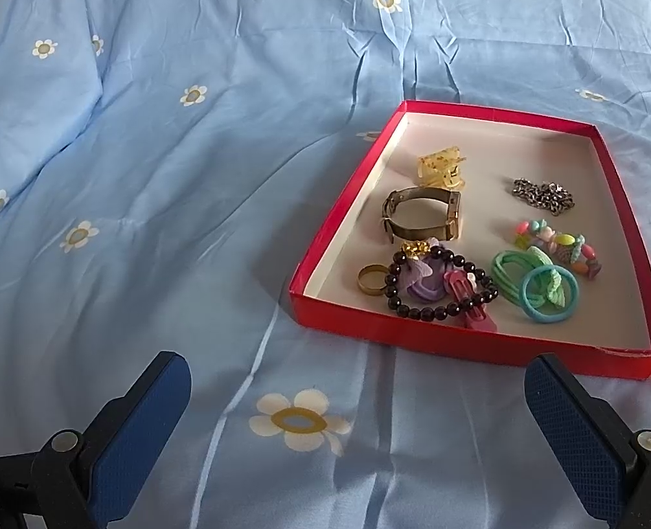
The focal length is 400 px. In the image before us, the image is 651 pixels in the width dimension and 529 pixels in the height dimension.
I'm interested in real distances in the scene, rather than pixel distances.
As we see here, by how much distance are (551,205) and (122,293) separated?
0.35 meters

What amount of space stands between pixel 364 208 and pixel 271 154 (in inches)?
5.98

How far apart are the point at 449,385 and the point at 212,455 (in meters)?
0.12

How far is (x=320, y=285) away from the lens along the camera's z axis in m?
0.25

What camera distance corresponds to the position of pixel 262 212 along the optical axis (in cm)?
29.7

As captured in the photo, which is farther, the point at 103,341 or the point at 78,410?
the point at 103,341

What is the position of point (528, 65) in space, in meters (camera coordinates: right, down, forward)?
(0.285, -0.283, 0.465)

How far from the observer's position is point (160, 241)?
12.92 inches

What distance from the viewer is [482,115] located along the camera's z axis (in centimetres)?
37.4

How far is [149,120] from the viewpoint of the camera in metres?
0.54

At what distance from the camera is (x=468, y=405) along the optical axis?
17.9 cm

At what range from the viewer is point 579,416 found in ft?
0.23

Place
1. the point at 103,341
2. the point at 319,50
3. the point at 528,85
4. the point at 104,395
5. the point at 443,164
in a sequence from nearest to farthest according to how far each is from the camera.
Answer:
the point at 104,395 < the point at 103,341 < the point at 443,164 < the point at 528,85 < the point at 319,50

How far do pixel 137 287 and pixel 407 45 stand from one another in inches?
18.65

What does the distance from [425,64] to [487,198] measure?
1.017 feet

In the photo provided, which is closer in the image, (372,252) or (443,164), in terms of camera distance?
(372,252)

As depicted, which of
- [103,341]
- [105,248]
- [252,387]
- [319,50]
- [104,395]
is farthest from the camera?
[319,50]

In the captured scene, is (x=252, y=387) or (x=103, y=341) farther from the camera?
(x=103, y=341)

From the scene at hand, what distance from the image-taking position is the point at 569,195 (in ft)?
0.92

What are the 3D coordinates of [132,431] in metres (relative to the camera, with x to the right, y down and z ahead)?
(-0.043, 0.037, 0.075)

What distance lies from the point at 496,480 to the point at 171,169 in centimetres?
41.7

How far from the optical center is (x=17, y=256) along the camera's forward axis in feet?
1.17

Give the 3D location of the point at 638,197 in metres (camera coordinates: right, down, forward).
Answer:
(0.275, -0.056, 0.271)
